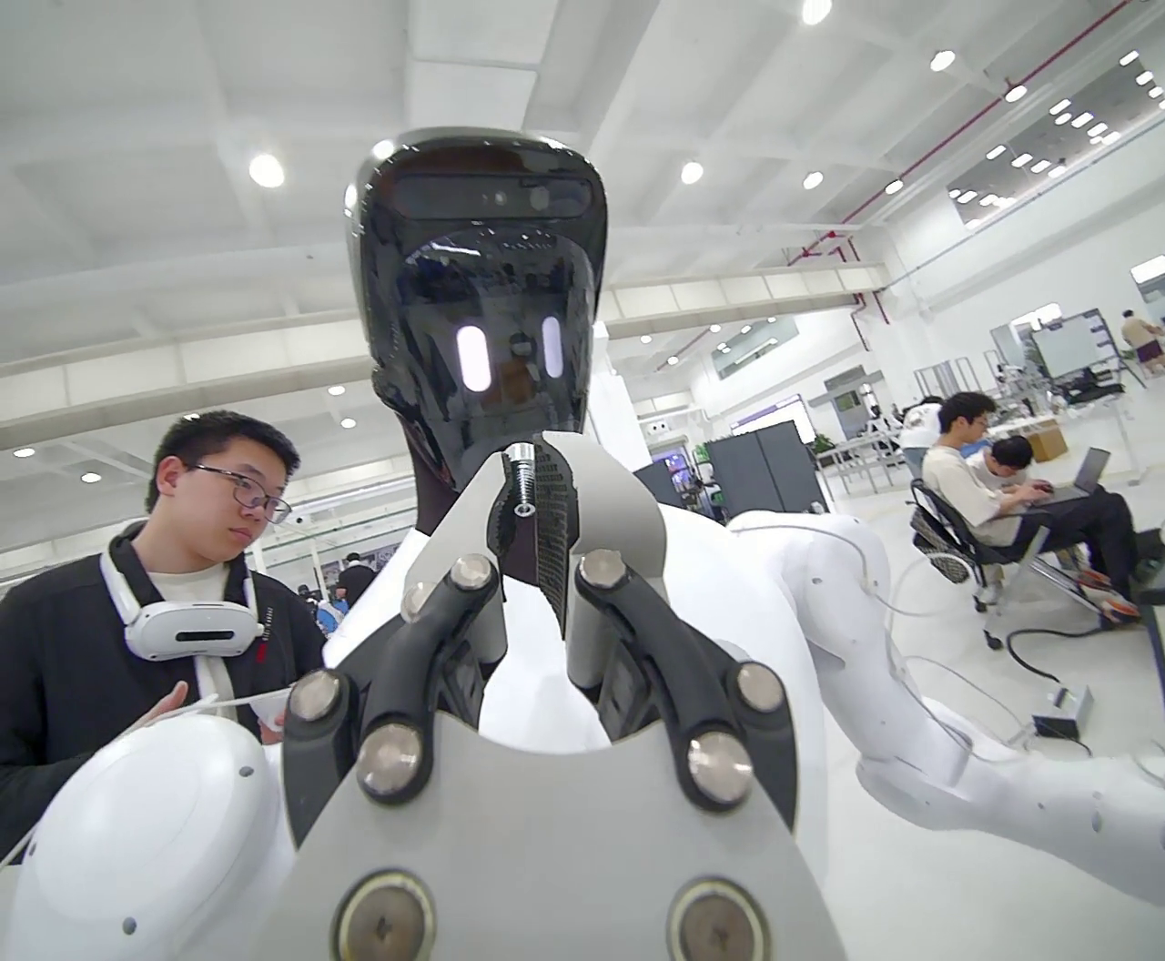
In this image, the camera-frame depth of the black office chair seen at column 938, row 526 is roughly 1.78 m.
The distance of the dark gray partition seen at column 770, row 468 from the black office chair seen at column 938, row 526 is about 2.27 m.
